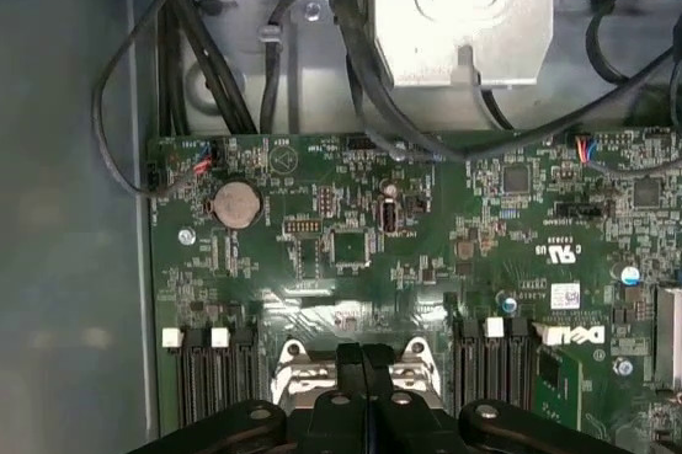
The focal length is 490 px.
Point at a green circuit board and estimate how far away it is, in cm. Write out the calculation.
Position in the image: (363, 246)
Endpoints: (152, 273), (655, 300)
Size in the image = sqrt((655 - 152)^2 + (300 - 273)^2) = 504 px
Real size ≈ 22.6 cm
Depth = focal length * real size / size in the image = 490 * 22.6 / 504 = 22.0 cm
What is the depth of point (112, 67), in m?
0.18
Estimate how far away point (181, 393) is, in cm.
21.9
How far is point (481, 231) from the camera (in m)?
0.22
